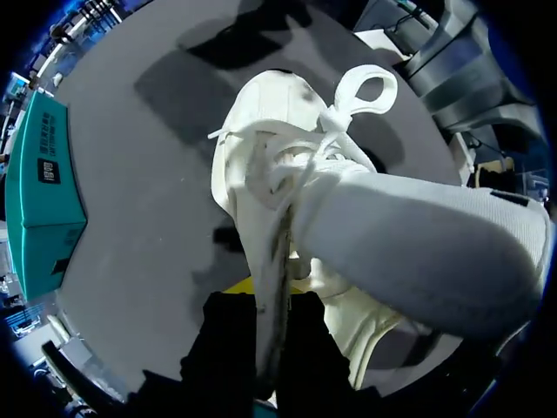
Q1. How much distance separates the camera from pixel (172, 216)? I need it in m.
A1. 0.202m.

Q2. In this image, is pixel (402, 96) over 0.44m away from the camera?
A2. No.

Q3. how far is it pixel (420, 173) to pixel (177, 124)
I need it in m.
A3. 0.367m.

